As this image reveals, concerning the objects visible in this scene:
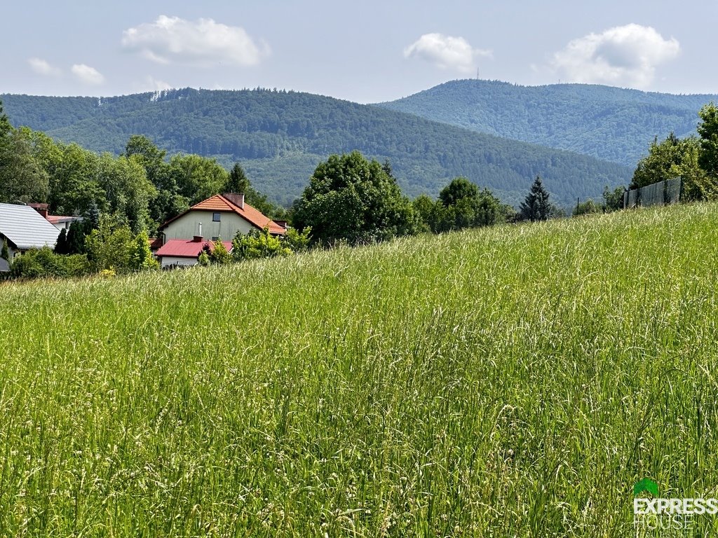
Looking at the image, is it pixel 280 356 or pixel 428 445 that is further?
pixel 280 356

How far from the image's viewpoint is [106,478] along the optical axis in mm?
3416

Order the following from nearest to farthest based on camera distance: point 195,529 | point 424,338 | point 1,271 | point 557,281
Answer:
point 195,529 → point 424,338 → point 557,281 → point 1,271

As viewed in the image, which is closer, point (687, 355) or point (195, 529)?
point (195, 529)

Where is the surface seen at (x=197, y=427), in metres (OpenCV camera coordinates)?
(-0.99, 0.97, 4.12)

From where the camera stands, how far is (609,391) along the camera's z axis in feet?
12.8

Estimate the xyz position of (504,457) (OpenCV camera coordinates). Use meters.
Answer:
(0.74, 0.96, 3.42)

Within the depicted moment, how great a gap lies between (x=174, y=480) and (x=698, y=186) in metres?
23.9

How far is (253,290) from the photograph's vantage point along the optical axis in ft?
28.7

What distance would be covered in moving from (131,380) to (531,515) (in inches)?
127

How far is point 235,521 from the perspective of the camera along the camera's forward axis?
3.05 metres

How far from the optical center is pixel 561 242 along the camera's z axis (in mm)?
9266

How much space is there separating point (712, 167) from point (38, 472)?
55826 mm

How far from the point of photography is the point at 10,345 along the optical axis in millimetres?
7043

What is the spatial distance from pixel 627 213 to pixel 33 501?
41.8 ft

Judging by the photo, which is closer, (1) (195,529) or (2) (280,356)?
(1) (195,529)

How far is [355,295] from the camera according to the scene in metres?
7.30

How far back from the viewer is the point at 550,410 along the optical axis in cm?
381

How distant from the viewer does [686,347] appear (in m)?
4.18

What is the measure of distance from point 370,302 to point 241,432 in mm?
3043

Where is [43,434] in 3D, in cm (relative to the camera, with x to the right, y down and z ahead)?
(-189, 99, 404)

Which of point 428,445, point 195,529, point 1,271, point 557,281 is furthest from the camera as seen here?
point 1,271

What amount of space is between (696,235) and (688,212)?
10.7 feet
